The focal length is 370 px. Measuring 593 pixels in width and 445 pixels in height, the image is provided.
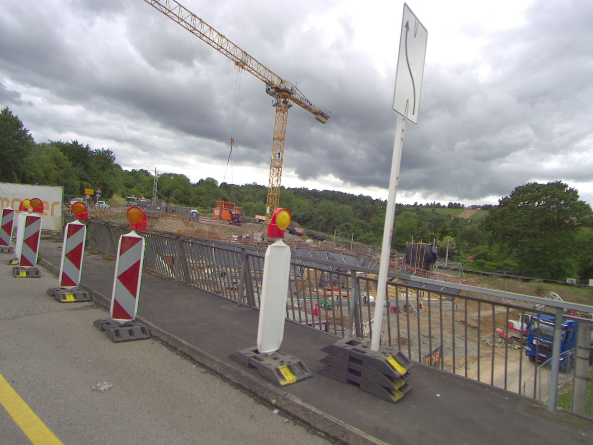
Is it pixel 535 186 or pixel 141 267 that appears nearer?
pixel 141 267

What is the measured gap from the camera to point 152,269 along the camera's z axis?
28.5 feet

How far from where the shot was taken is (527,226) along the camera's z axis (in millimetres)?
71492

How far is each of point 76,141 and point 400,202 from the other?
293ft

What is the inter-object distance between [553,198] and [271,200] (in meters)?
53.6

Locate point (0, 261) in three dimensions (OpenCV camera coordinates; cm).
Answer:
(-703, 91, 873)

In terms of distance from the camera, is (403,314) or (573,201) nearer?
(403,314)

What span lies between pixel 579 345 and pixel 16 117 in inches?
2309

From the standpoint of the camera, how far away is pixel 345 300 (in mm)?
41418

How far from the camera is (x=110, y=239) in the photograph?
10.7 m

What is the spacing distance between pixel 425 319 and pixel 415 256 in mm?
27167

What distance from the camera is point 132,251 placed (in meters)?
4.56

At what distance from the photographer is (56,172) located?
5906cm

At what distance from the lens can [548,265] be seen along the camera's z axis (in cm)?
7564

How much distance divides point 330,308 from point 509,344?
1593 centimetres

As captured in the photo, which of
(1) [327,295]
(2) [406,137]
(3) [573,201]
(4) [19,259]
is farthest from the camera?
(3) [573,201]

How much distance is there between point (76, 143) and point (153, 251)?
274 feet

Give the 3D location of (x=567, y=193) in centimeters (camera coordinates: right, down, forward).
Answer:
(5375, -556, 7226)

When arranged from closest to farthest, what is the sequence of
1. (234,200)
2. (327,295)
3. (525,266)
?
(327,295)
(234,200)
(525,266)

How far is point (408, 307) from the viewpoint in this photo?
39.2 meters

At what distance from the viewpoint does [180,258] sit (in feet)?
24.4

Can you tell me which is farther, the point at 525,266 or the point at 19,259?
the point at 525,266

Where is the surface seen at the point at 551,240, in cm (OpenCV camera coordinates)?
(4923, 330, 7007)
